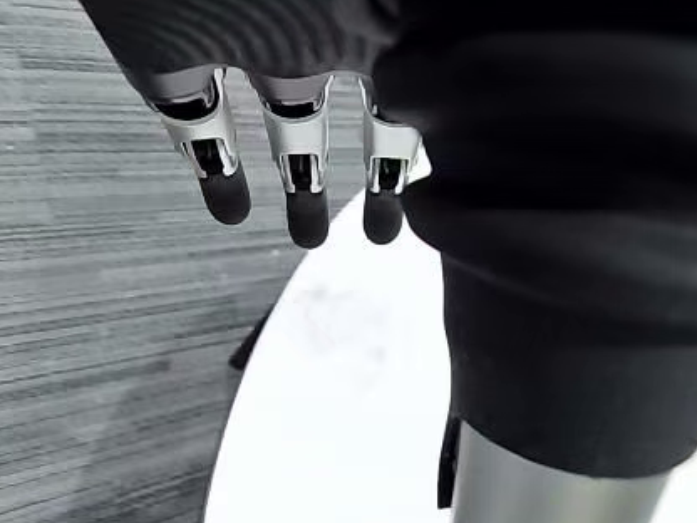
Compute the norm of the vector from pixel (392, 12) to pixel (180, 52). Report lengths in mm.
It comes to 48 mm.

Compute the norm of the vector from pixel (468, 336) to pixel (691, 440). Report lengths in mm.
It comes to 33 mm.

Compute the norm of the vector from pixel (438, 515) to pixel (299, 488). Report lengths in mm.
It comes to 81 mm.

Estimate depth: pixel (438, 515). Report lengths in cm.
Somewhere near 26.5 cm.

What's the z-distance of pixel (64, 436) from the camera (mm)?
Approximately 584 mm.

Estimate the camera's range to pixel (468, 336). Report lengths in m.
Pixel (468, 336) sits about 0.070 m away.

